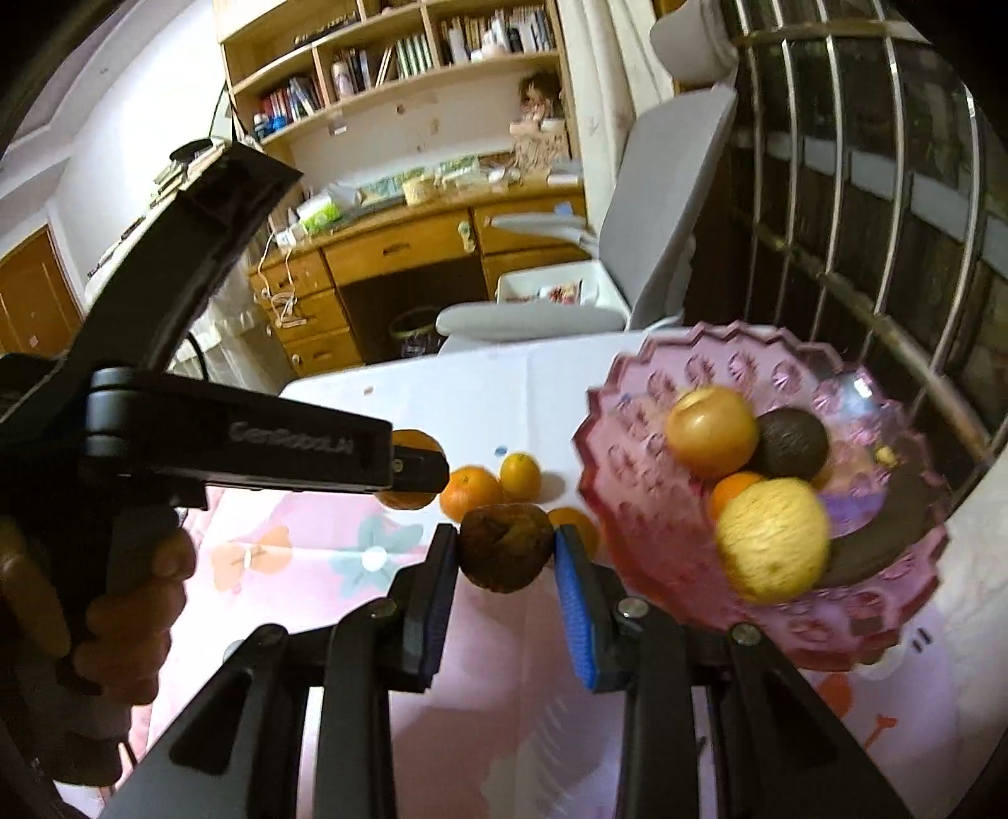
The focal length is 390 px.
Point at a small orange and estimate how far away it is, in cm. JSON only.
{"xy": [474, 487], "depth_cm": 26.1}
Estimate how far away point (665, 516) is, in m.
0.229
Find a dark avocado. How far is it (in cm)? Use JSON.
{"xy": [792, 447], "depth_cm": 21.2}
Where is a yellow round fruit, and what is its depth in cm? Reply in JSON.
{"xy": [775, 527], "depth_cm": 14.1}
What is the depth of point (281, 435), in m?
0.073
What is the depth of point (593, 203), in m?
0.804
